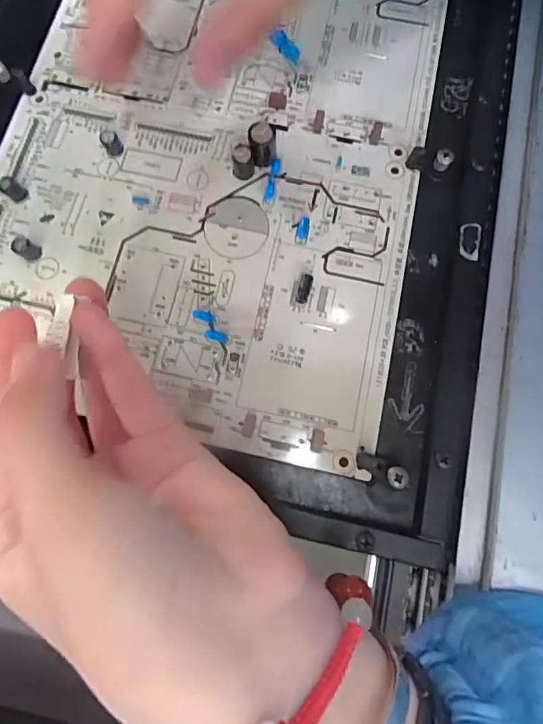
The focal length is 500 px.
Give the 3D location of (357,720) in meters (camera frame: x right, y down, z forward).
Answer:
(0.020, 0.080, 0.132)

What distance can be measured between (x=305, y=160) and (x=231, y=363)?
10.2cm

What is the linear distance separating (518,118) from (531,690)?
0.736ft

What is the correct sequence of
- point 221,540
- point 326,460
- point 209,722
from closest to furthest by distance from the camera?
point 209,722, point 221,540, point 326,460

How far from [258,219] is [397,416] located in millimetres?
105

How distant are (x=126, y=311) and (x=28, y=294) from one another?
4.5 centimetres

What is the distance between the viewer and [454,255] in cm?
21.9

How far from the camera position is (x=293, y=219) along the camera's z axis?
8.74 inches

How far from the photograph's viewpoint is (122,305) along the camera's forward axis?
0.718 ft

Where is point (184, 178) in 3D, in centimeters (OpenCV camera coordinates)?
(-4.1, -8.8, 22.4)

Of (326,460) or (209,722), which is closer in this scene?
(209,722)

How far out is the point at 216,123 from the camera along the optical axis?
0.742 ft

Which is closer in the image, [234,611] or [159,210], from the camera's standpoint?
[234,611]

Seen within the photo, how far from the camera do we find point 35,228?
8.79 inches

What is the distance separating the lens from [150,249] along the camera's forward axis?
0.22 m

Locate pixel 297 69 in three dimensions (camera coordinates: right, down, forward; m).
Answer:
(0.013, -0.148, 0.228)

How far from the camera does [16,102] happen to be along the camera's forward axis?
23.1cm

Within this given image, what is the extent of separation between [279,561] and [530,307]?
14.4 cm

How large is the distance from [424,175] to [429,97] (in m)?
0.04

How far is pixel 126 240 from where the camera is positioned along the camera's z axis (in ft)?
0.73

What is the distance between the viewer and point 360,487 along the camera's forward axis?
0.693 feet

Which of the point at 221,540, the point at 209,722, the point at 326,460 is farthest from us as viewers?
the point at 326,460

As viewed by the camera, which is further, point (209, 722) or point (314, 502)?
point (314, 502)
